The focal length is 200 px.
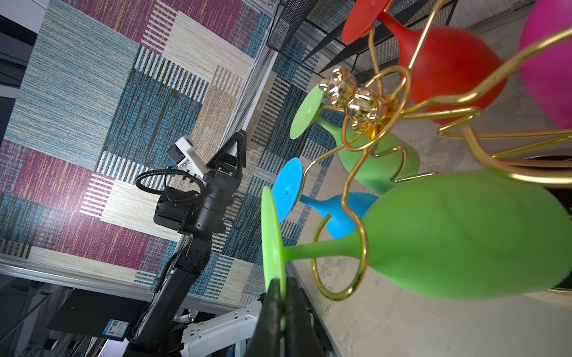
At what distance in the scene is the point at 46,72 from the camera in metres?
0.563

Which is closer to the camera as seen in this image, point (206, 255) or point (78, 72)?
point (206, 255)

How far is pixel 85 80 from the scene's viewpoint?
1.937 feet

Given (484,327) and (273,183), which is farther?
(273,183)

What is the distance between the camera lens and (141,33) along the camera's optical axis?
0.608 metres

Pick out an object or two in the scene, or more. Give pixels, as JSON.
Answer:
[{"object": "gold ring", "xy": [340, 294]}]

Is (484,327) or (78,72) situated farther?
(78,72)

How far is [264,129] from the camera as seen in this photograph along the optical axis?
75.9 centimetres

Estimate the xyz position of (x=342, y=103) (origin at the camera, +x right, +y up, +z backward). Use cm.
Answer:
(4.6, 5.2, -15.4)

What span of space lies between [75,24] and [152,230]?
0.607m

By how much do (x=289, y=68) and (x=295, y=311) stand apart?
79.2 cm

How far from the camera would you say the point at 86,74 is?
58.8cm

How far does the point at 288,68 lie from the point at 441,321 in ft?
2.490

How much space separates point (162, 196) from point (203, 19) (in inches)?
22.26

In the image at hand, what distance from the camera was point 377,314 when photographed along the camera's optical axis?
402 mm

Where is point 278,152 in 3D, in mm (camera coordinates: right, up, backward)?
(-17, 87, -788)

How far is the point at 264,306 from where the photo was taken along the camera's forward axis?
75mm

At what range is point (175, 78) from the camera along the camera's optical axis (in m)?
0.652
